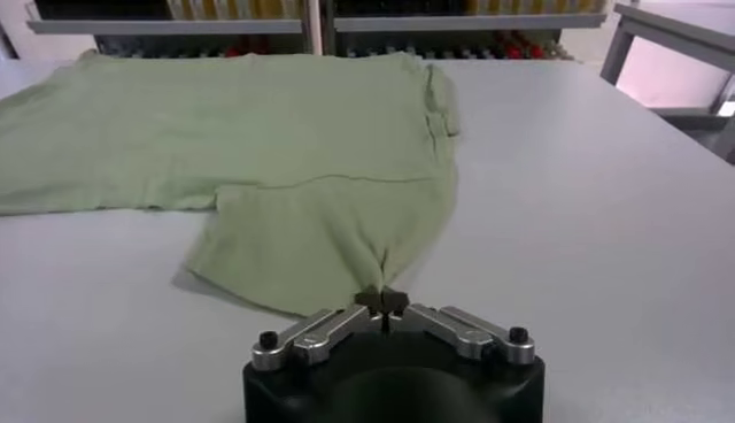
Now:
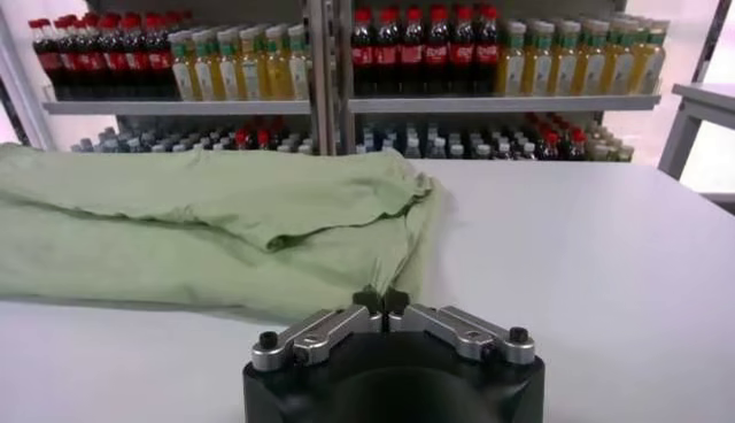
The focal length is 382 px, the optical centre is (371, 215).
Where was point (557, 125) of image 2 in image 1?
[519, 43]
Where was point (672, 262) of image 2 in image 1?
[575, 110]
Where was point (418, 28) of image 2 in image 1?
out of view
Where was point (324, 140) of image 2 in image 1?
hidden
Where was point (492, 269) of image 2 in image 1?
[473, 115]
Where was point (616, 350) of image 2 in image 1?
[537, 142]
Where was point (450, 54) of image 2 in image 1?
out of view
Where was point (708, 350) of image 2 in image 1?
[581, 141]
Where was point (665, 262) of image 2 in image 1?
[571, 110]
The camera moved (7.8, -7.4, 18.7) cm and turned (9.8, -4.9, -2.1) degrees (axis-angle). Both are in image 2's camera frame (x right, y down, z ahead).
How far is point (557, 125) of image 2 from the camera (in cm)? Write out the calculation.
In image 1: (519, 43)
Lens distortion: small
Without the rotation = (519, 43) rotated by (-9.8, 4.9, 2.1) degrees = (553, 118)
Parallax in y = 118 − 125 = -7 px, too small to triangulate
Depth by eye ≈ 124.7 cm
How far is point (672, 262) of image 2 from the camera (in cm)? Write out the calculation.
In image 1: (575, 110)
Lens distortion: small
Without the rotation = (575, 110) rotated by (-9.8, 4.9, 2.1) degrees = (615, 182)
Parallax in y = 182 − 262 = -80 px
Pixels from centre = 182 − 215 = -33 px
Depth = (focal length × move down − pixels from centre × move ahead) / parallax = (382 × (-7.4) − (-33) × 18.7) / (-80) = (-2826.8 − (-617.1)) / (-80) = -2209.7 / (-80) = 27.6 cm
